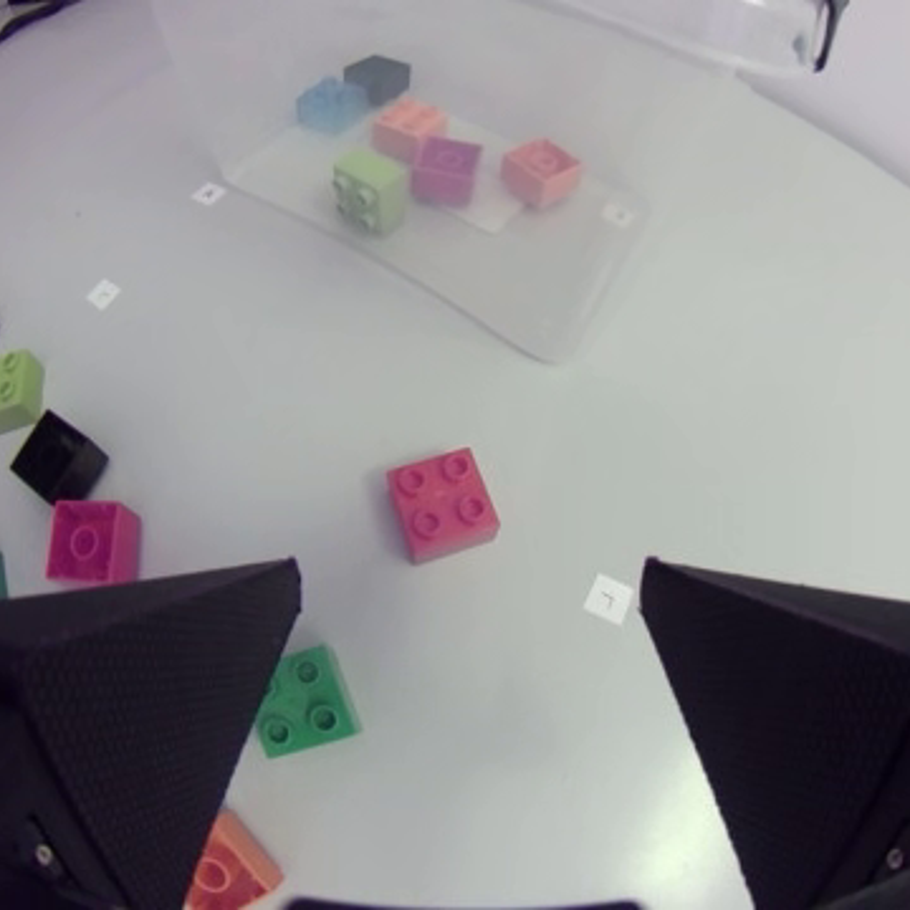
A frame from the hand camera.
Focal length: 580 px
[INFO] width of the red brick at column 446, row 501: 3.3 centimeters
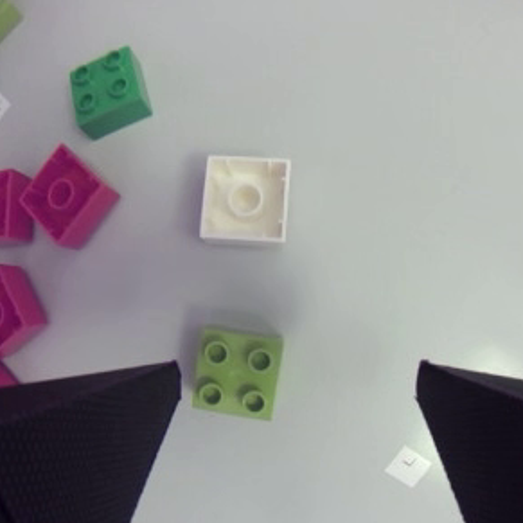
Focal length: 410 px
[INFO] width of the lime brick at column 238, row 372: 3.0 centimeters
